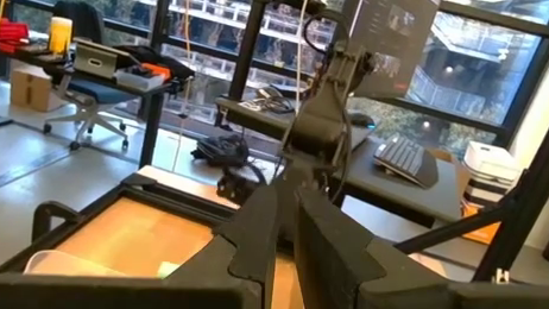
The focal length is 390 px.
[request] Need depth of the surface at 187,79 from the camera.
A) 34.2 ft
B) 16.6 ft
C) 3.9 ft
D) 8.1 ft
[reply] D
[request] Who's closer to the camera, the surface at 120,117 or the surface at 315,300?
A) the surface at 120,117
B) the surface at 315,300
[reply] B
[request] How far apart are the surface at 445,99 and the surface at 120,117 in real space, point to point?
A) 6.0 ft
B) 9.5 ft
[reply] B
[request] From this vantage point, how far off is the surface at 31,143?
A) 29.8 ft
B) 5.2 ft
C) 9.3 ft
D) 16.6 ft
[reply] C
[request] What's the spatial distance between the surface at 478,155 and the surface at 315,300?
A) 6.1 ft
B) 3.4 ft
C) 11.2 ft
D) 20.3 ft
[reply] C
